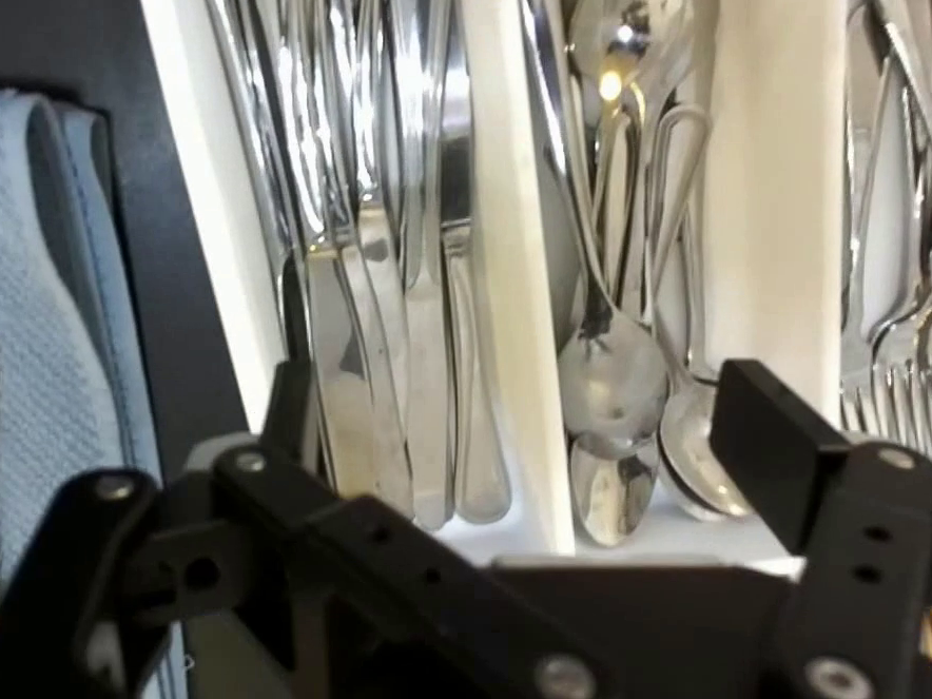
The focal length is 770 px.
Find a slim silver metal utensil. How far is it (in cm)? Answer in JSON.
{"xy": [483, 496], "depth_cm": 30.4}
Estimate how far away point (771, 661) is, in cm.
7.4
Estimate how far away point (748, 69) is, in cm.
25.8
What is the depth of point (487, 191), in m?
0.258
